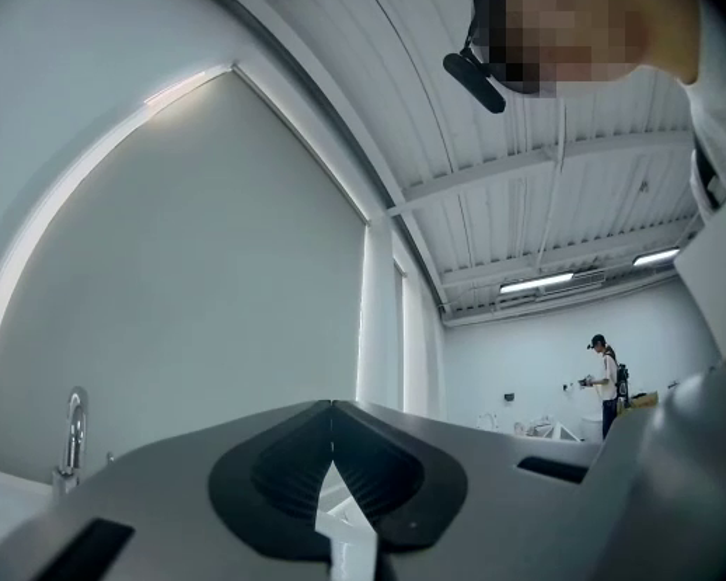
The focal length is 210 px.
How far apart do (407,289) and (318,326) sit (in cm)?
178.8

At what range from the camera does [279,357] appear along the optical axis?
2.450ft

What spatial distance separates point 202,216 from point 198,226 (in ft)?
0.138

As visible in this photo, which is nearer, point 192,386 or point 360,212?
point 192,386

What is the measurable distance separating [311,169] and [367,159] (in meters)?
0.597

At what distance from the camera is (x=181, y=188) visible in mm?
495

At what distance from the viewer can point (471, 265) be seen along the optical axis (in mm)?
3043

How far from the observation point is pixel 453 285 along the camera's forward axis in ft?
10.415

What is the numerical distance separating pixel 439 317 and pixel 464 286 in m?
0.763

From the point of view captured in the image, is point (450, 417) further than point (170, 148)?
Yes

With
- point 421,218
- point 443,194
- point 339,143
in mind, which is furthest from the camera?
point 421,218

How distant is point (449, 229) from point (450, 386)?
9.728ft

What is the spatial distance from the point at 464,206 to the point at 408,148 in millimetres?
916

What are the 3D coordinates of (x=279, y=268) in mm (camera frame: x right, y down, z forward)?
(-351, -94, 844)

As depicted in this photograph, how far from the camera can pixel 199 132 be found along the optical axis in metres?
0.557

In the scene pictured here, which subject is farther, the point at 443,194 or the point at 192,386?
the point at 443,194

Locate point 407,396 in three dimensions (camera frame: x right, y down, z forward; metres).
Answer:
(0.480, 1.107, 2.073)

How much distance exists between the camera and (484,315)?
3.850 metres

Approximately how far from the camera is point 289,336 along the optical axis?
81.6cm

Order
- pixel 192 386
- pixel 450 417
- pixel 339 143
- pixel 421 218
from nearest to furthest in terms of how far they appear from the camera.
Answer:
pixel 192 386
pixel 339 143
pixel 421 218
pixel 450 417

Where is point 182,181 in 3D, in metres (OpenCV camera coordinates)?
(-0.576, -0.364, 0.500)

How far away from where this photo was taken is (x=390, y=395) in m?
1.247

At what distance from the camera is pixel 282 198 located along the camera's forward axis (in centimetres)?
94.0
